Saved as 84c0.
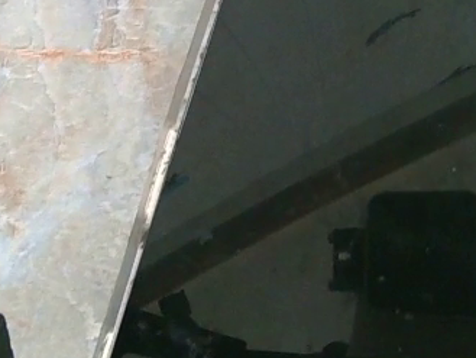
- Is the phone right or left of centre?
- right
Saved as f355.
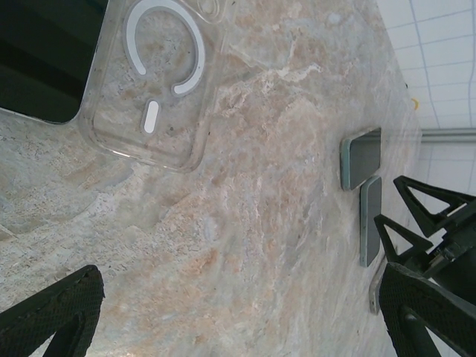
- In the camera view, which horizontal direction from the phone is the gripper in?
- left
